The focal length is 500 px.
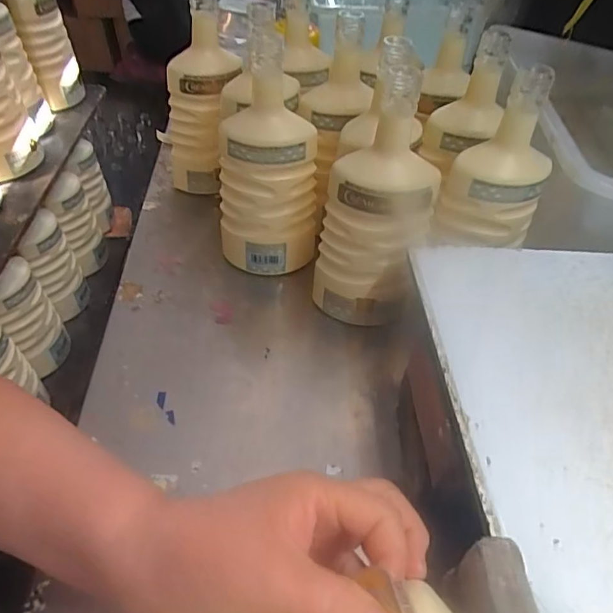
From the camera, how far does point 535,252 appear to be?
482 mm

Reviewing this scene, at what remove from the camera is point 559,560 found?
0.273 m

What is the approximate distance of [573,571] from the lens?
269mm

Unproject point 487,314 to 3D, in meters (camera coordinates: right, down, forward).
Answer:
(0.147, 0.006, 0.411)

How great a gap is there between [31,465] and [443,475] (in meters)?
0.258

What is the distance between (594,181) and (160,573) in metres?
0.475

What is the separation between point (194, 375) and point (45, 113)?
513 mm

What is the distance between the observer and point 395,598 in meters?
0.209

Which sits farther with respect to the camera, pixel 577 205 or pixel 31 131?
pixel 31 131

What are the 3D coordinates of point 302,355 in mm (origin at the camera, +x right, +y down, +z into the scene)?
(-5, 51, 527)

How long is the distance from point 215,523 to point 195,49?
527 mm

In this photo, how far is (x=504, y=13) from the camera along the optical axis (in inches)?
34.80

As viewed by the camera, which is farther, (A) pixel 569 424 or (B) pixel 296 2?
(B) pixel 296 2

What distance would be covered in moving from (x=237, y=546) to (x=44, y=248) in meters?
0.671

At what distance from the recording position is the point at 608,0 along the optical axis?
0.881 metres

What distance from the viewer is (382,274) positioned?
0.505m

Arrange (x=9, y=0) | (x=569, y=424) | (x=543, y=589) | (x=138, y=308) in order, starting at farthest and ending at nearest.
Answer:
(x=9, y=0) → (x=138, y=308) → (x=569, y=424) → (x=543, y=589)

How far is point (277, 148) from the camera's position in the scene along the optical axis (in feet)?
1.607

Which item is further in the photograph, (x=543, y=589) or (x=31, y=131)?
(x=31, y=131)

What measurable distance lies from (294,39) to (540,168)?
0.317 m

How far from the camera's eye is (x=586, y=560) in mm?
273

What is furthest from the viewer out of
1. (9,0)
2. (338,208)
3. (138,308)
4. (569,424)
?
(9,0)

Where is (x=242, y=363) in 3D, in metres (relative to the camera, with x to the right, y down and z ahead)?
(-0.065, 0.058, 0.507)
